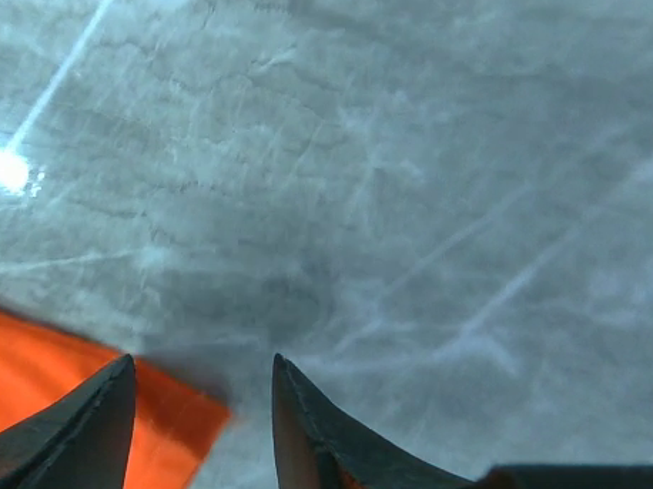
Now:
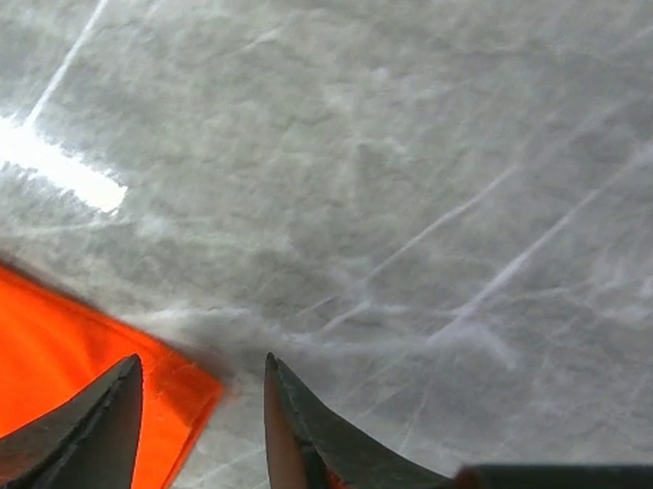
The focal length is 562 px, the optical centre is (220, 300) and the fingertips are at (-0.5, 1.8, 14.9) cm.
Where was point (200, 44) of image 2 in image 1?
[208, 65]
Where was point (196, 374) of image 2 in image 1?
[200, 402]
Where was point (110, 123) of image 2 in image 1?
[105, 149]
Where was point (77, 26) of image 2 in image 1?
[66, 44]
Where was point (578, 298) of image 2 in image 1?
[576, 307]
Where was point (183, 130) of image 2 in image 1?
[188, 156]
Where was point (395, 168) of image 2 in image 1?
[410, 191]
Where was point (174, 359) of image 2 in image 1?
[178, 389]
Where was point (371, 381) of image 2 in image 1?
[379, 396]
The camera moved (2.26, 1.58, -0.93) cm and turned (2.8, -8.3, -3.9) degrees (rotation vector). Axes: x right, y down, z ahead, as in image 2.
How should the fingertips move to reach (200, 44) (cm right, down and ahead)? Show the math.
In image 1: (208, 65)
Lens distortion: small
Corrected for the turn = (208, 65) rotated by (-2.8, 8.3, 3.9) degrees = (304, 97)
Disparity in x = 304 − 200 = 104 px
Pixels from centre = 304 − 220 = 84 px
Depth = (focal length × move right − pixels from centre × move ahead) / disparity = (562 × 2.26 − 84 × (-0.93)) / 104 = (1270.12 − (-78.12)) / 104 = 1348.24 / 104 = 13.0 cm
Right of the camera = (x − centre x) × depth / focal length = (200 − 220) × 13.0 / 562 = -0.5 cm
Down from the camera = (y − centre y) × depth / focal length = (44 − 300) × 13.0 / 562 = -5.9 cm
From the fingertips = (right, down, depth) − fingertips = (-0.5, -5.9, 13.0) − (-0.5, 1.8, 14.9) = (0.0, -7.7, -1.9) cm
If I closed now, would that point be between the fingertips? no
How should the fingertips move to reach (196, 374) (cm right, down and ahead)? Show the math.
In image 1: (200, 402)
Lens distortion: small
Corrected for the turn = (200, 402) rotated by (-2.8, 8.3, 3.9) degrees = (274, 432)
Disparity in x = 274 − 196 = 78 px
Pixels from centre = 274 − 220 = 54 px
Depth = (focal length × move right − pixels from centre × move ahead) / disparity = (562 × 2.26 − 54 × (-0.93)) / 78 = (1270.12 − (-50.22)) / 78 = 1320.34 / 78 = 16.9 cm
Right of the camera = (x − centre x) × depth / focal length = (196 − 220) × 16.9 / 562 = -0.7 cm
Down from the camera = (y − centre y) × depth / focal length = (374 − 300) × 16.9 / 562 = 2.2 cm
From the fingertips = (right, down, depth) − fingertips = (-0.7, 2.2, 16.9) − (-0.5, 1.8, 14.9) = (-0.2, 0.4, 2.0) cm
If I closed now, would that point be between the fingertips? maybe
